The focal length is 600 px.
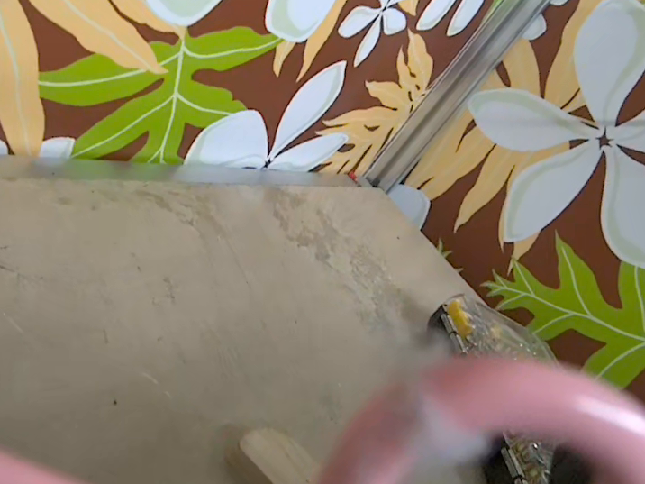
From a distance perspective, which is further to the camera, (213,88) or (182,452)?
(213,88)

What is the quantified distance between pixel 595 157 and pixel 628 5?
14.5 centimetres

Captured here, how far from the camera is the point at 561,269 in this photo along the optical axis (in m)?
0.689

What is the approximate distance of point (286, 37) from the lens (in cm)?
45.7

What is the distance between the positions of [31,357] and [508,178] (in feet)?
1.916

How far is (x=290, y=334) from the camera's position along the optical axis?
37.9 cm

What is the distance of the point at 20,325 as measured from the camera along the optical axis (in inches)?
9.82

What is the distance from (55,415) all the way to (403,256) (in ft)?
1.342

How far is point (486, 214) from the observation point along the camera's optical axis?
0.727 meters

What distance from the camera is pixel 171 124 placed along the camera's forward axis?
0.440 meters

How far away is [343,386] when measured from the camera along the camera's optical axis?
0.378m

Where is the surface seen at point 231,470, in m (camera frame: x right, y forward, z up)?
(-0.042, 0.273, -0.096)

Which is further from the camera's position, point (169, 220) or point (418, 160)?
point (418, 160)

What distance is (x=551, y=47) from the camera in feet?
2.230

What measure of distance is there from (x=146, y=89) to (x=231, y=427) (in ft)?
0.724

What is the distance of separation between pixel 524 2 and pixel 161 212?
485mm

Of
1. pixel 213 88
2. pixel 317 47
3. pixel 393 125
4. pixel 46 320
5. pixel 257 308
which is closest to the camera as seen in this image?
pixel 46 320

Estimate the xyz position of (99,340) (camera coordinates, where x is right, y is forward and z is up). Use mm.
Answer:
(-105, 274, -42)

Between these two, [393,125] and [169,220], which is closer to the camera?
[169,220]

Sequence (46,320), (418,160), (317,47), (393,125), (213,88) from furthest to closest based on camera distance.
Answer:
(418,160)
(393,125)
(317,47)
(213,88)
(46,320)

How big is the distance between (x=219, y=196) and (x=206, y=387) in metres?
0.176

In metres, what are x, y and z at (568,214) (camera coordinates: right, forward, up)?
(0.261, 0.681, 0.030)

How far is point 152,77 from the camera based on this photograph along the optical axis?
391 millimetres
